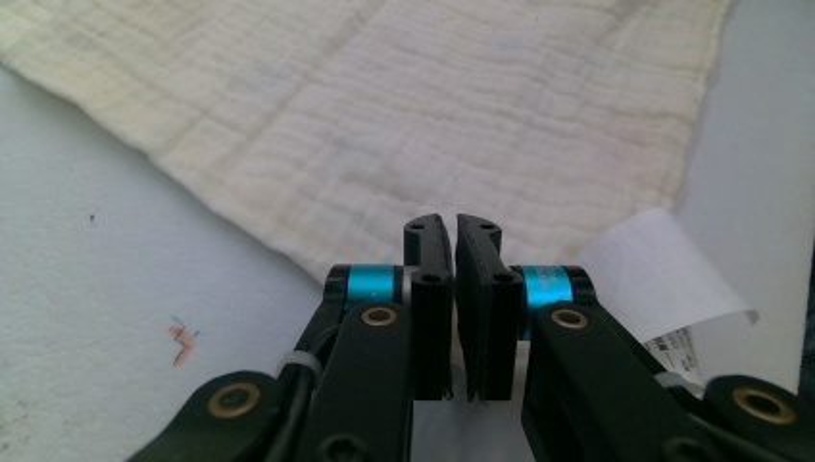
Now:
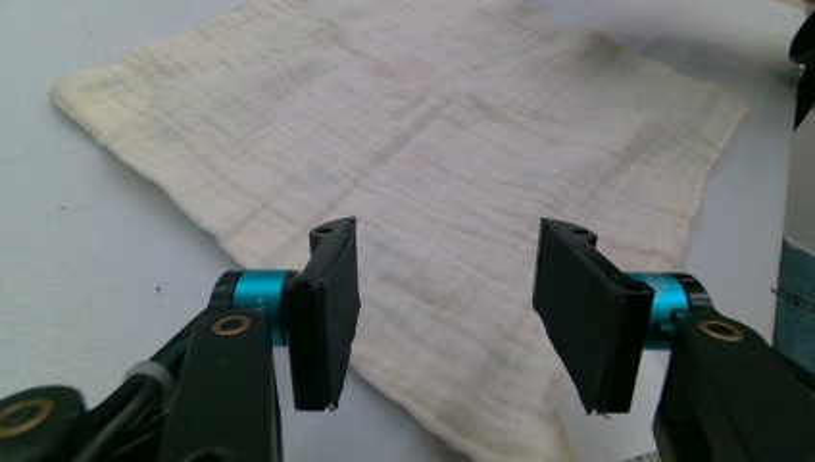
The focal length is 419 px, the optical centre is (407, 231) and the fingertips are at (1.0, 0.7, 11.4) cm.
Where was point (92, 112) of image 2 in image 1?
out of view
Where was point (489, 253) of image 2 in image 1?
[469, 137]
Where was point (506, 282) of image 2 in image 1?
[492, 168]
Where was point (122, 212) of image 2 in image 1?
[37, 137]
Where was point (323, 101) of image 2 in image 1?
out of view
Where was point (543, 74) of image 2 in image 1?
out of view
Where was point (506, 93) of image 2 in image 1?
out of view
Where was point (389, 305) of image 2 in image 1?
[356, 207]
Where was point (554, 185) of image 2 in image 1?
[538, 55]
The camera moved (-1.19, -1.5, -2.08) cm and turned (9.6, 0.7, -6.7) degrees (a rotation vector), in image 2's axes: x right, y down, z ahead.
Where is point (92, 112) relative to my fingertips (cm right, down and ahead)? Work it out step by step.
Same point in image 1: out of view, so can't triangulate
Depth ≈ 20.2 cm
Right of the camera ≈ -15.4 cm
Down from the camera ≈ -5.8 cm
From the fingertips = (right, down, depth) - fingertips = (-15.4, -5.8, 20.2) - (1.0, 0.7, 11.4) = (-16.4, -6.5, 8.8) cm
Between the fingers? no
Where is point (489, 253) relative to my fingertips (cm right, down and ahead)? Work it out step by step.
Same point in image 1: (469, 137)
Lens distortion: small
Without the rotation = (469, 137) rotated by (-9.6, -0.7, 6.7) degrees = (469, 216)
Shift in y = 216 - 253 = -37 px
Pixels from centre = 216 - 231 = -15 px
Depth = (focal length * move down - pixels from centre * move ahead) / shift = (419 * (-1.5) - (-15) * (-2.08)) / (-37) = (-628.5 - 31.2) / (-37) = -659.7 / (-37) = 17.8 cm
Right of the camera = (x - centre x) * depth / focal length = (489 - 407) * 17.8 / 419 = 3.5 cm
Down from the camera = (y - centre y) * depth / focal length = (253 - 231) * 17.8 / 419 = 0.9 cm
From the fingertips = (right, down, depth) - fingertips = (3.5, 0.9, 17.8) - (1.0, 0.7, 11.4) = (2.5, 0.2, 6.4) cm
Between the fingers? no
